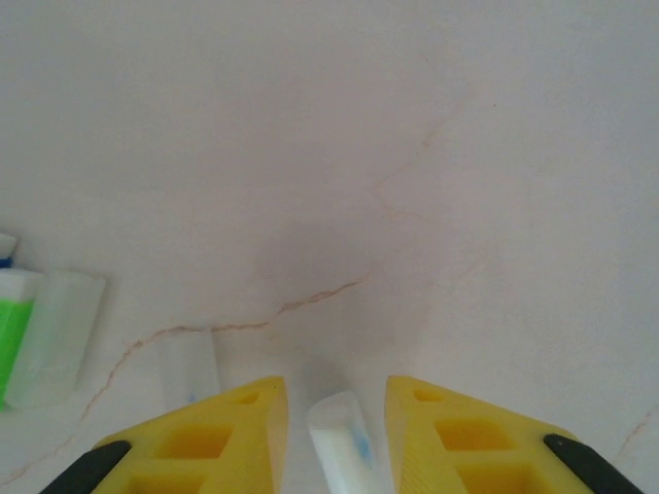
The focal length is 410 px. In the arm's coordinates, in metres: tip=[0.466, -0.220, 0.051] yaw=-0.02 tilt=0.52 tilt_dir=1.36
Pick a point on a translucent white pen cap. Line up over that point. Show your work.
Translucent white pen cap: at (67, 301)
Where the gripper would land: (326, 367)
Error right in the image ≈ -0.074 m
Error up in the image ≈ 0.022 m
Image right, in the arm's axes = (cos(yaw), sin(yaw)) = (cos(-0.02), sin(-0.02)) = (1.000, -0.020)
Image up, in the arm's axes = (-sin(yaw), cos(yaw)) = (0.020, 1.000)
Move = error right · image right + error up · image up = -0.074 · (1.000, -0.020) + 0.022 · (0.020, 1.000) = (-0.074, 0.023) m
Target = tip + move = (0.466, -0.220) + (-0.074, 0.023) = (0.392, -0.197) m
Length of the move = √((-0.074)² + 0.023²) = 0.077 m
Lined up already (within 0.02 m)? 0.077 ≥ 0.02, so no
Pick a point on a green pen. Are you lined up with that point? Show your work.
Green pen: at (19, 283)
Where the gripper would land: (326, 367)
Error right in the image ≈ -0.083 m
Error up in the image ≈ 0.027 m
Image right, in the arm's axes = (cos(yaw), sin(yaw)) = (cos(-0.02), sin(-0.02)) = (1.000, -0.020)
Image up, in the arm's axes = (-sin(yaw), cos(yaw)) = (0.020, 1.000)
Move = error right · image right + error up · image up = -0.083 · (1.000, -0.020) + 0.027 · (0.020, 1.000) = (-0.082, 0.029) m
Target = tip + move = (0.466, -0.220) + (-0.082, 0.029) = (0.384, -0.191) m
Length of the move = √((-0.082)² + 0.029²) = 0.087 m
Lined up (within 0.02 m)? 0.087 ≥ 0.02, so no
